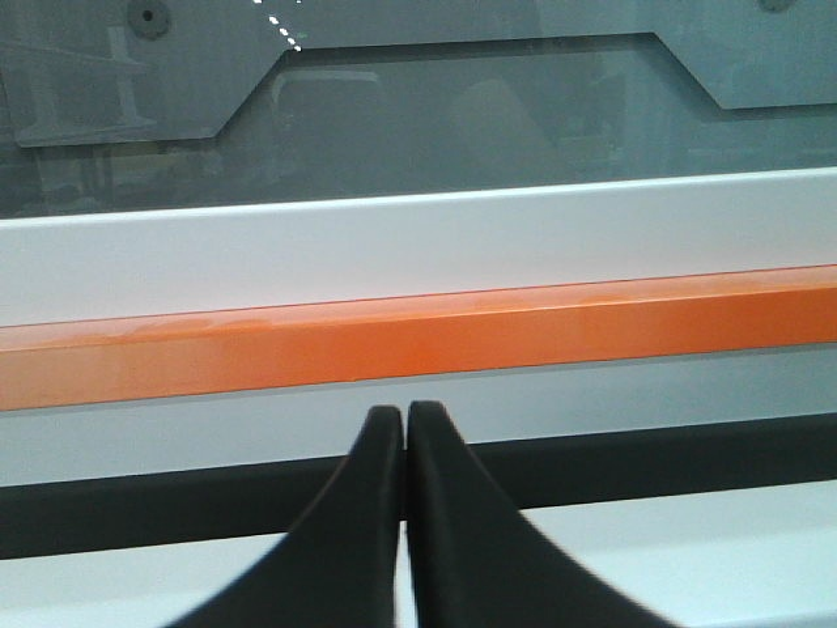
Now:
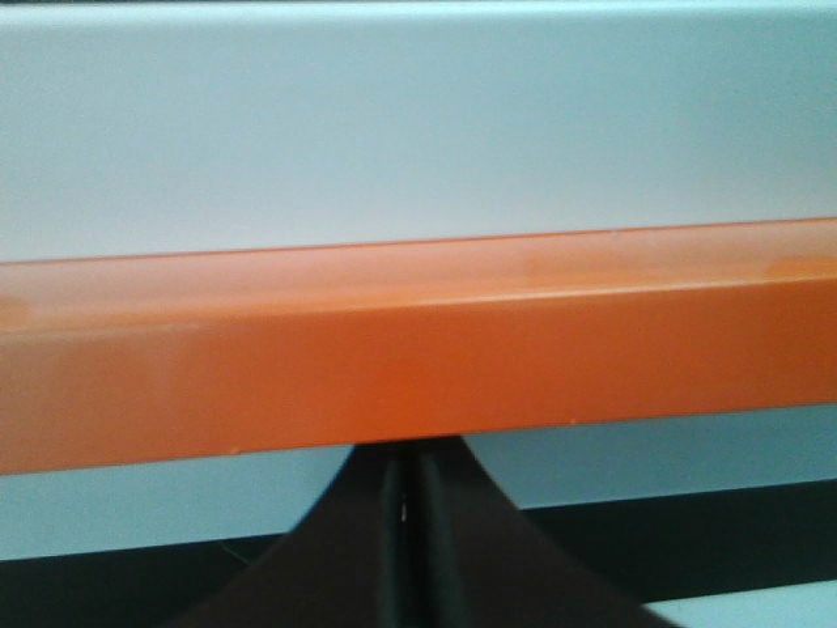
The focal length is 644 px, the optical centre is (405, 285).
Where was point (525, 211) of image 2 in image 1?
[489, 266]
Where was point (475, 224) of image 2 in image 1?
[465, 273]
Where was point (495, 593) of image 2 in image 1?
on the gripper
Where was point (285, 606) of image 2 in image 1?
on the gripper
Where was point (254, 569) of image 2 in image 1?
on the gripper
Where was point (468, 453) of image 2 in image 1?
on the gripper
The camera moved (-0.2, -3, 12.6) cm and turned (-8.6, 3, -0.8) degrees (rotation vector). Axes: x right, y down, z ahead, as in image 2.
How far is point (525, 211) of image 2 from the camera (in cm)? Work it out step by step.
In image 1: (489, 266)
Lens distortion: small
With the camera's turn undone = (489, 266) rotated by (8.6, -3, 0.8) degrees = (457, 169)
Parallax in x = 457 - 525 = -68 px
Pixels from centre = 457 - 405 = 52 px
Depth = (focal length · move right - pixels from centre · move ahead) / parallax = (644 · (-0.2) - 52 · 12.6) / (-68) = (-128.8 - 655.2) / (-68) = -784 / (-68) = 11.5 cm
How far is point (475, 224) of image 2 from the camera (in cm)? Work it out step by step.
In image 1: (465, 273)
Lens distortion: small
With the camera's turn undone = (465, 273) rotated by (8.6, -3, 0.8) degrees = (433, 176)
Parallax in y = 176 - 224 = -48 px
Pixels from centre = 176 - 285 = -109 px
Depth = (focal length · move down - pixels from centre · move ahead) / parallax = (644 · (-3) - (-109) · 12.6) / (-48) = (-1932 - (-1373.4)) / (-48) = -558.6 / (-48) = 11.6 cm
